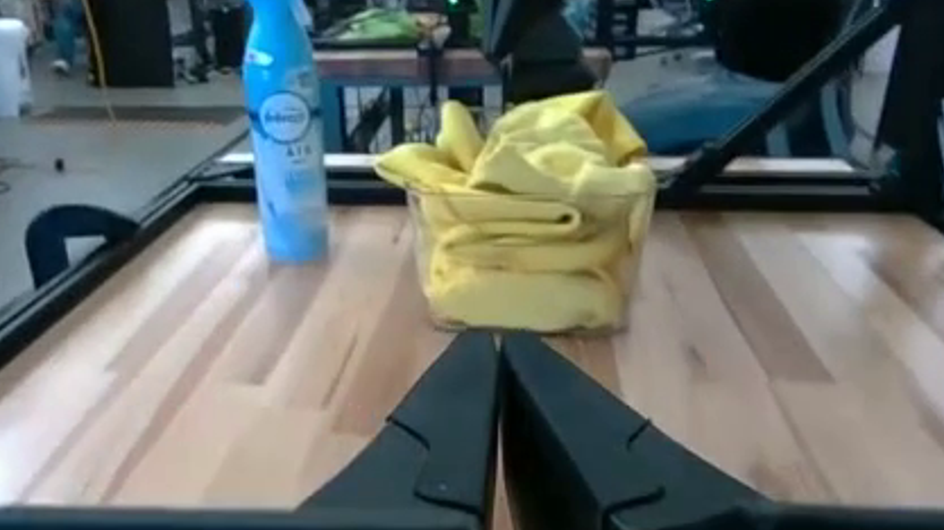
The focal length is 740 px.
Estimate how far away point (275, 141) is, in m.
0.600
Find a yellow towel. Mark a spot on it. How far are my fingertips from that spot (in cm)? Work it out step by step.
Where the fingertips would meet: at (503, 367), depth ≈ 11.0 cm
Yellow towel: at (533, 195), depth ≈ 47.8 cm
Ahead = object depth - fingertip depth = 47.8 - 11.0 = 36.8 cm
Right of the fingertips ≈ 5.3 cm
Down from the fingertips ≈ -4.7 cm
Distance = sqrt(ahead^2 + right^2 + down^2) = sqrt(36.8^2 + 5.3^2 + (-4.7)^2) = 37.5 cm
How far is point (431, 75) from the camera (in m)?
1.767
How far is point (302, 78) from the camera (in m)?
0.587
